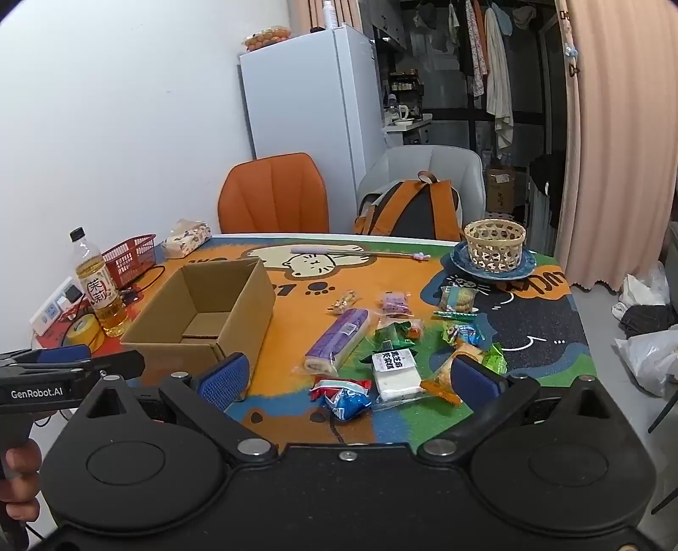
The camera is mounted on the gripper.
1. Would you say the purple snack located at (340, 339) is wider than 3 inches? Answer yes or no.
No
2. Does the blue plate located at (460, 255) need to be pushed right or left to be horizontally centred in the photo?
Left
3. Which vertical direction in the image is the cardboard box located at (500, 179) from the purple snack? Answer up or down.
Up
